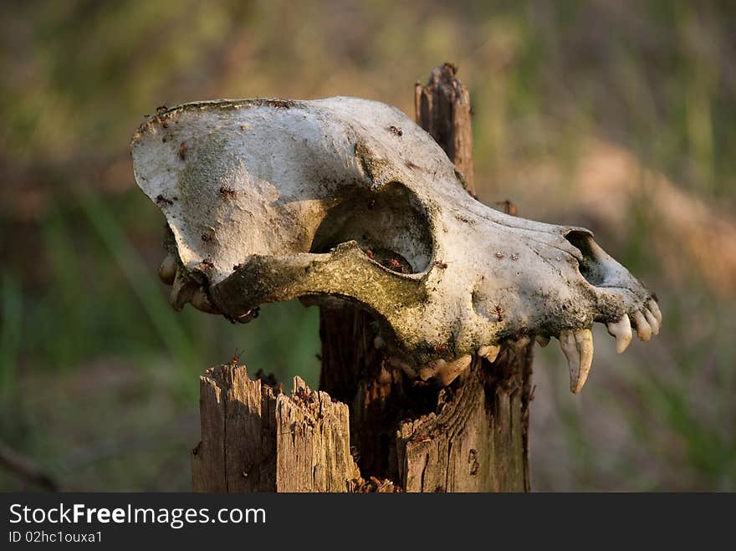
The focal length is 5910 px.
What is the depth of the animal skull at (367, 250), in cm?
232.0
